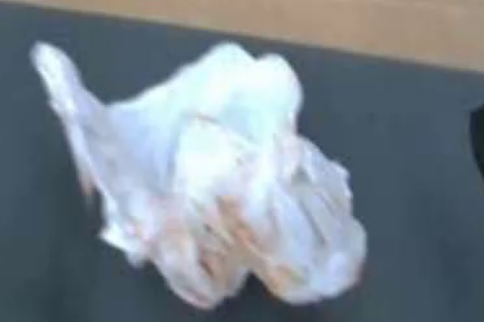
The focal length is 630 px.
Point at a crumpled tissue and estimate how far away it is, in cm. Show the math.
Pixel: (207, 186)
Endpoints: (100, 203), (298, 125)
Size in the image = sqrt((298 - 100)^2 + (203 - 125)^2) = 213 px
Physical size: about 5.8 cm
Distance from the camera = focal length * physical size / size in the image = 630 * 5.8 / 213 = 17.2 cm
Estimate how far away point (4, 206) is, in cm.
17.2
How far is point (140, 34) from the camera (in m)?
0.211
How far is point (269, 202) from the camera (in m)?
0.162
